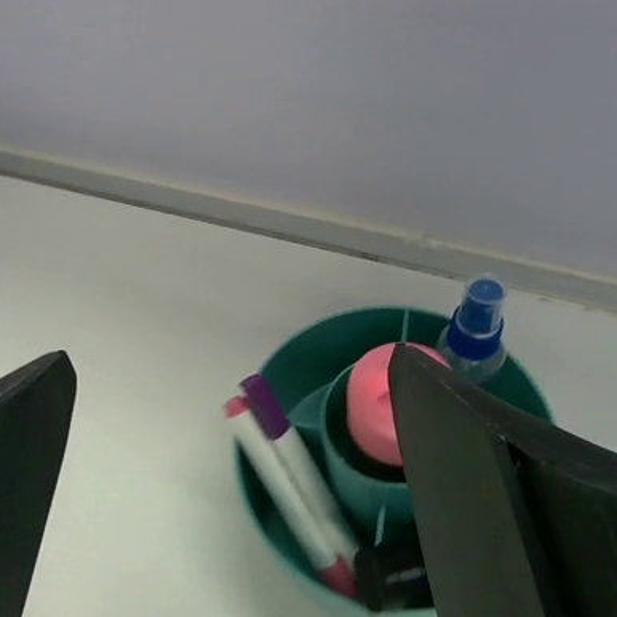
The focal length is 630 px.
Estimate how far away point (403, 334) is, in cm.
32.7
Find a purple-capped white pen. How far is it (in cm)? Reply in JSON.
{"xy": [261, 398], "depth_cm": 29.2}
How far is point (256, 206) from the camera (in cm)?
53.6
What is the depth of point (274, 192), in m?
0.518
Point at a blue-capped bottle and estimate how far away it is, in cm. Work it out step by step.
Pixel: (470, 346)
Endpoints: (453, 314), (501, 339)
Size in pixels = sqrt((501 - 453)^2 + (339 - 314)^2) = 54 px
Real size: about 2.3 cm
Depth = focal length * real size / size in pixels = 630 * 2.3 / 54 = 26.8 cm
